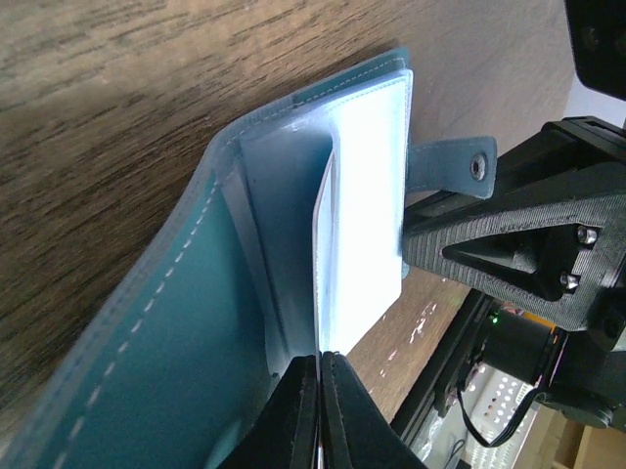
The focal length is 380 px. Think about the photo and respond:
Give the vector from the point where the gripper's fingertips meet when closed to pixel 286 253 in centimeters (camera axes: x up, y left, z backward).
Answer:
(3.0, 0.9, -1.3)

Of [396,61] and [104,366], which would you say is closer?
[104,366]

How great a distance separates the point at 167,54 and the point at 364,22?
0.067 m

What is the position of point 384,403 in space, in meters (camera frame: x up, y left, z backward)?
(-0.110, -0.045, -0.254)

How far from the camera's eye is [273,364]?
12.1 centimetres

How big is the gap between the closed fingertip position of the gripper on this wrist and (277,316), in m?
0.026

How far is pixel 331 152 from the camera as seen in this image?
0.109 metres

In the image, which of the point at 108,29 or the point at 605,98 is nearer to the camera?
the point at 108,29

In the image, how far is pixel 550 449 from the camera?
114.63 inches

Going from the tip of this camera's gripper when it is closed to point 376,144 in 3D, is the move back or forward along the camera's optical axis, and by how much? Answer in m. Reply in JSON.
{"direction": "forward", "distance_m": 0.026}

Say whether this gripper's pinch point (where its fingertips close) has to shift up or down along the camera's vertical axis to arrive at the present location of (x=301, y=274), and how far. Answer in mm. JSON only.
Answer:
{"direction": "up", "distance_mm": 24}

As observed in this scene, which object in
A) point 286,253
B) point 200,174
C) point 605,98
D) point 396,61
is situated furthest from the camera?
point 605,98

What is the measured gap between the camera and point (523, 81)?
0.909 feet

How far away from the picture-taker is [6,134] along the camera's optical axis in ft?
0.187

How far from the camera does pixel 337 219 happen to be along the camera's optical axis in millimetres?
122

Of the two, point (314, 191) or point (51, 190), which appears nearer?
point (51, 190)

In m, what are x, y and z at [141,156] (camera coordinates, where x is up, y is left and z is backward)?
(0.016, 0.034, -0.074)

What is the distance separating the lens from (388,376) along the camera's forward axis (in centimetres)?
24.1

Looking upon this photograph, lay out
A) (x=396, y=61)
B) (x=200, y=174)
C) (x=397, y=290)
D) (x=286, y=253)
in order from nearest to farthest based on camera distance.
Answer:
(x=200, y=174), (x=286, y=253), (x=396, y=61), (x=397, y=290)

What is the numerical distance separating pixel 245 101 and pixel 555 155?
0.432 feet

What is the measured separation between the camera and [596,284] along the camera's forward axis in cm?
13.9

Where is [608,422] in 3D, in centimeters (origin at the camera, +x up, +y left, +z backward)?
(-15.4, -24.3, -31.5)

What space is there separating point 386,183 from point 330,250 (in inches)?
1.23

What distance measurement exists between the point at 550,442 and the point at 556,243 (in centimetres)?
364.6

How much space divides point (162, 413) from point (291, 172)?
65 millimetres

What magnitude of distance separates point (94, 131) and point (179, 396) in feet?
0.200

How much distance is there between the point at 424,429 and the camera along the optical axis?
0.370 m
